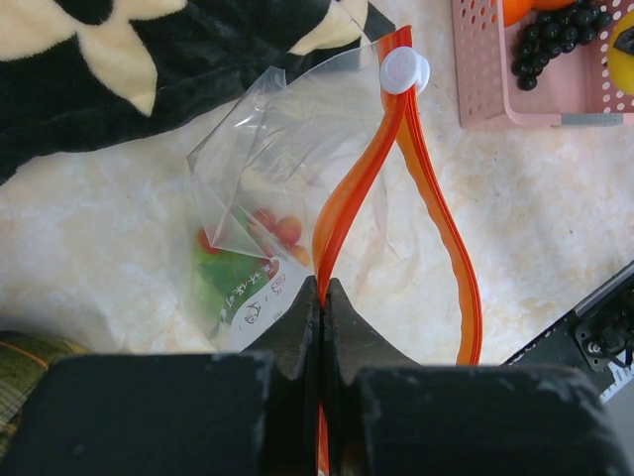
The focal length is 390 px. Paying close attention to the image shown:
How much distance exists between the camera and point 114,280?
34.8cm

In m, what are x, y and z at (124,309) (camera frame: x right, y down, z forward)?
(-0.181, 0.065, 0.351)

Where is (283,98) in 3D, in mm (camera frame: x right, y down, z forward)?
(-36, -132, 365)

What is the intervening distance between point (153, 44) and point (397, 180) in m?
0.26

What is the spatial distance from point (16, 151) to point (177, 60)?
13.0 cm

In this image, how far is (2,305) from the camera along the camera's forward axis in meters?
0.33

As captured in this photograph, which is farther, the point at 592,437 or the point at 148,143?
the point at 148,143

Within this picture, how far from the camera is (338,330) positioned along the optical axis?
0.09m

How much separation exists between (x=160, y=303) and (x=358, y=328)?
1.020 ft

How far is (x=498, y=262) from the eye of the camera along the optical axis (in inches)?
17.91

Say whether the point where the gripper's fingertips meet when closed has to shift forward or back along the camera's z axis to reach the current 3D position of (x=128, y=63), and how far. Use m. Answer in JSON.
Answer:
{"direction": "forward", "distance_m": 0.099}

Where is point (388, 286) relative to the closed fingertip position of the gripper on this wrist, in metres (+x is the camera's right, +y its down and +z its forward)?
(0.071, 0.032, 0.270)

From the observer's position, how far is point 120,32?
0.23 metres

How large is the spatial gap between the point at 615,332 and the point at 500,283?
0.579 feet

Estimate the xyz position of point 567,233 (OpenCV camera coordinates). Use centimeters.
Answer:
(30.7, -0.6, 48.0)

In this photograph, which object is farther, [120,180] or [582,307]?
[582,307]

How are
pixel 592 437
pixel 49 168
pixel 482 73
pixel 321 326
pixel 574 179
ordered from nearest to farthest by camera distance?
pixel 592 437, pixel 321 326, pixel 49 168, pixel 482 73, pixel 574 179

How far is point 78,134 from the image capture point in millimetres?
275

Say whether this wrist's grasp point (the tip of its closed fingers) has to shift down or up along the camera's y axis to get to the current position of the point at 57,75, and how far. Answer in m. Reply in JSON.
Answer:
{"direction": "up", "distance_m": 0.117}

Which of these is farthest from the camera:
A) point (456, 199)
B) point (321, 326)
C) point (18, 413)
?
point (456, 199)

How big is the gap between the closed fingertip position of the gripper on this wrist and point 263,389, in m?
0.11

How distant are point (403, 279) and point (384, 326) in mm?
55

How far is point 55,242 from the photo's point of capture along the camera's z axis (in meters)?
0.34

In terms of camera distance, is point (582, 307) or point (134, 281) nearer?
point (134, 281)

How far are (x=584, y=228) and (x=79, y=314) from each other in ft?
1.89

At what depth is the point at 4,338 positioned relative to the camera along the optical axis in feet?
0.94

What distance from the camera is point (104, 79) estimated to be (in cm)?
25.0
